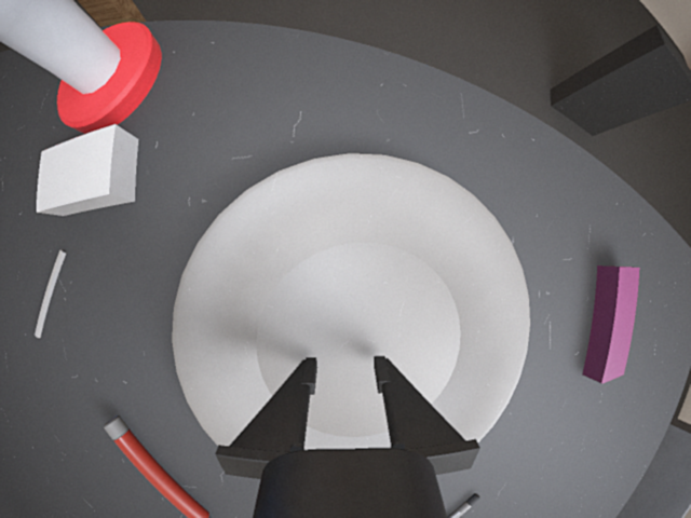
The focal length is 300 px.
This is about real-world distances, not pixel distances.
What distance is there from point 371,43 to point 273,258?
125.6 cm

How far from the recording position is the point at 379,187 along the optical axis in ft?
0.508

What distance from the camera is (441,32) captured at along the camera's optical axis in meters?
1.049

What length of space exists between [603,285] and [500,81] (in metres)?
1.342

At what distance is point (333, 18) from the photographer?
0.993 m

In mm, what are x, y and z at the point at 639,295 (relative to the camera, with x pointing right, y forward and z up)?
(314, 204, -39)

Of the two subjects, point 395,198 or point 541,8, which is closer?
point 395,198

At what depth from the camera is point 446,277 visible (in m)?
0.170

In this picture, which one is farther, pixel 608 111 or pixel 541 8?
pixel 541 8

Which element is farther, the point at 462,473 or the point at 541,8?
the point at 541,8

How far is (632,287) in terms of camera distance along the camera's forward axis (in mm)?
171

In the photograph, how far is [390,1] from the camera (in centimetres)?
101.8

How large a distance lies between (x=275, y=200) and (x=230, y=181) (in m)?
0.036

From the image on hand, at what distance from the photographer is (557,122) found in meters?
1.130

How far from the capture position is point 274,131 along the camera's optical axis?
0.529 feet

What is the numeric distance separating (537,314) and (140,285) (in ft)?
0.891

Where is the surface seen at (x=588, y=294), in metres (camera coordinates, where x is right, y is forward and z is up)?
(0.207, 0.192, -0.030)
